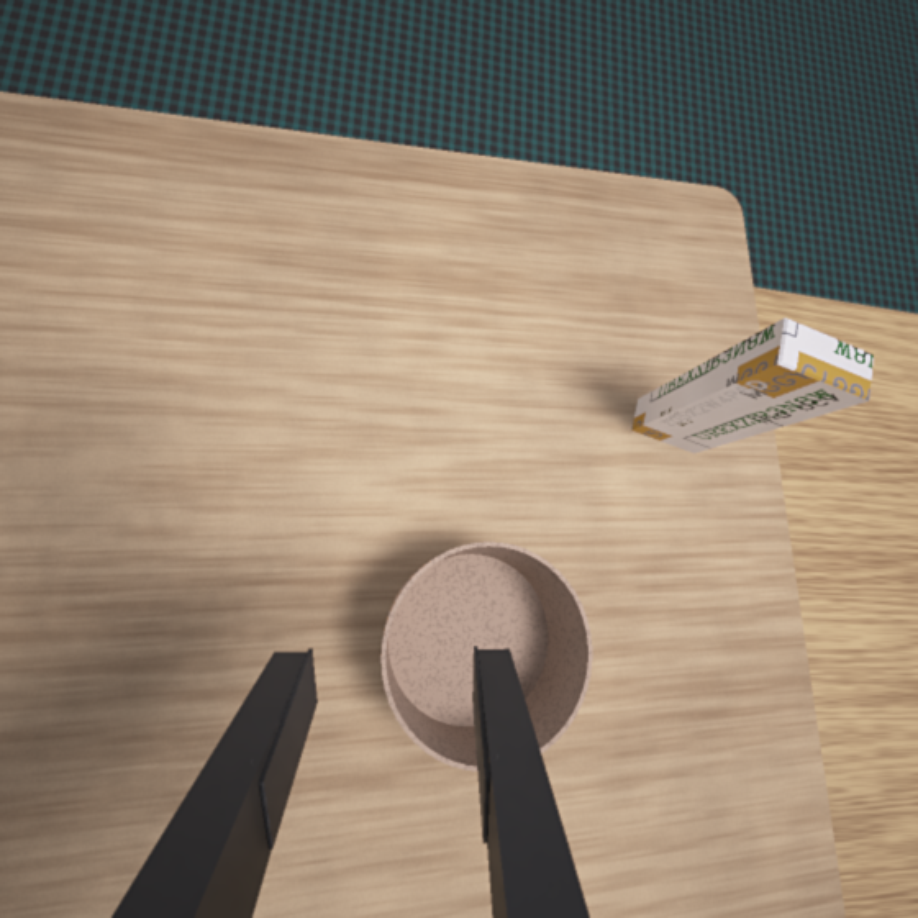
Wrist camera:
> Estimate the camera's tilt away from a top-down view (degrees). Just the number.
16
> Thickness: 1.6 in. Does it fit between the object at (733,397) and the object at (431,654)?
Yes.
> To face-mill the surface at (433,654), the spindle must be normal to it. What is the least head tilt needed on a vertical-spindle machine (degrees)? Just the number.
0
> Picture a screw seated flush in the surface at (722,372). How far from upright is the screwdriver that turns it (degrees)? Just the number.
90
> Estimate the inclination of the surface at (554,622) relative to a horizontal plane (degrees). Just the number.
84
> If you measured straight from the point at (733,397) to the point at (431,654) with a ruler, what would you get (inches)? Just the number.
6.0
